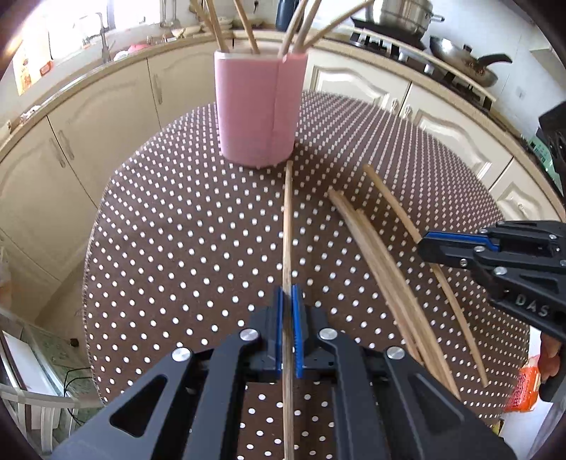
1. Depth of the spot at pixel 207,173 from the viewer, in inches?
about 7.5 inches
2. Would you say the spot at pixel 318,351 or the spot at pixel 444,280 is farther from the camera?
the spot at pixel 444,280
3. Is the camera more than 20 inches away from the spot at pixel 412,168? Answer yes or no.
no
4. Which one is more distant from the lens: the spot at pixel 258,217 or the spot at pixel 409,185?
the spot at pixel 409,185
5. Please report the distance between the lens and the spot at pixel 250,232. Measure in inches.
about 6.3 inches
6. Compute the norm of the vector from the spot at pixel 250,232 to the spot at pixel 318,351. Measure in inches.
about 4.1 inches
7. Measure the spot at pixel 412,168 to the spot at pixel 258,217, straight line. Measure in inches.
about 8.4 inches
